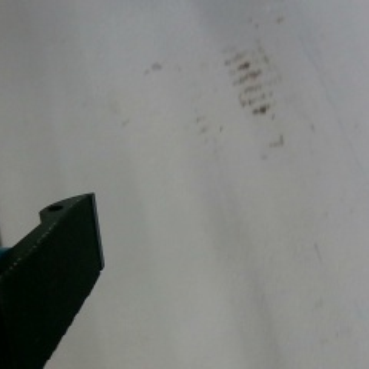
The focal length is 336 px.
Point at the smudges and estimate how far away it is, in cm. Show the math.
Pixel: (252, 88)
Endpoints: (234, 86), (276, 71)
Span in pixels = sqrt((276 - 234)^2 + (86 - 71)^2) = 45 px
True span ≈ 4.1 cm
Distance from the camera = focal length * true span / span in pixels = 336 * 4.1 / 45 = 30.6 cm
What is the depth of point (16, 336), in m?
0.062
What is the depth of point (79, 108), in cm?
29.3
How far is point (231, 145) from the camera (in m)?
0.288
